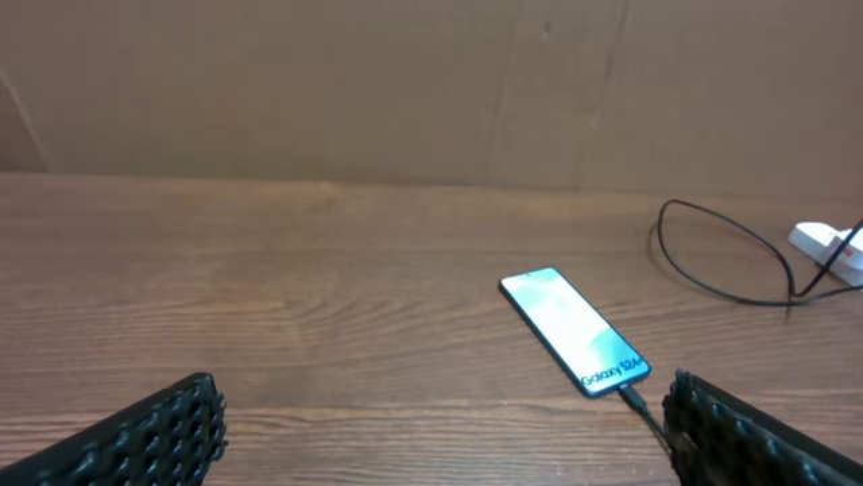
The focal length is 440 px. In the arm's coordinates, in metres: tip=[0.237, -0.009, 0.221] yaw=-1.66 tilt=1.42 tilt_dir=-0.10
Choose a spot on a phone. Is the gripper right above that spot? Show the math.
Phone: at (573, 328)
Where the gripper would land: below the picture
Error right in the picture: about 0.162 m
Error up in the picture: about 0.247 m
Picture right, in the arm's axes = (cos(yaw), sin(yaw)) = (cos(-1.66), sin(-1.66)) = (-0.089, -0.996)
Picture up, in the arm's axes = (-sin(yaw), cos(yaw)) = (0.996, -0.089)
Move = error right * picture right + error up * picture up = 0.162 * (-0.089, -0.996) + 0.247 * (0.996, -0.089) = (0.232, -0.183) m
New position = tip + move = (0.237, -0.009) + (0.232, -0.183) = (0.469, -0.192) m
Length of the move = sqrt(0.232^2 + (-0.183)^2) = 0.295 m
Lined up (within 0.02 m)? 0.295 >= 0.02, so no
